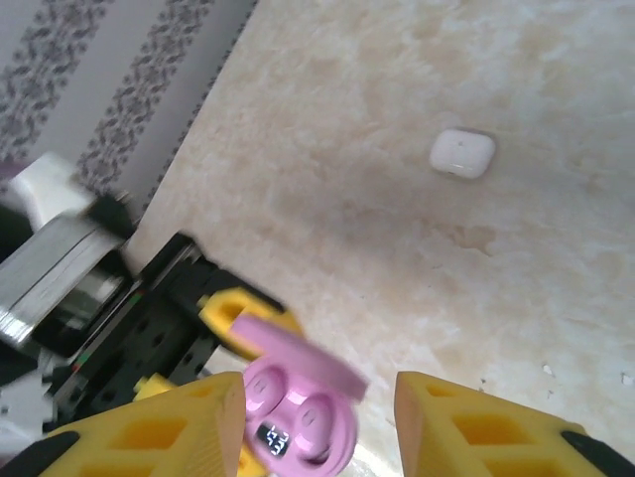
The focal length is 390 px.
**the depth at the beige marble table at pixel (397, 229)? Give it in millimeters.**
419 millimeters.

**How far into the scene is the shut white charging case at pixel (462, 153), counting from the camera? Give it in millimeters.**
385 millimeters.

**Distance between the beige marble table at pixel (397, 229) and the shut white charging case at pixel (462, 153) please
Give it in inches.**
3.9 inches.

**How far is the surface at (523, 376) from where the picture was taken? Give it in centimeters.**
32.1 centimeters.

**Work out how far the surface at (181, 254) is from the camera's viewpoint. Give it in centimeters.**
20.2 centimeters.

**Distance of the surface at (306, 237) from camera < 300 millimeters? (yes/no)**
No.

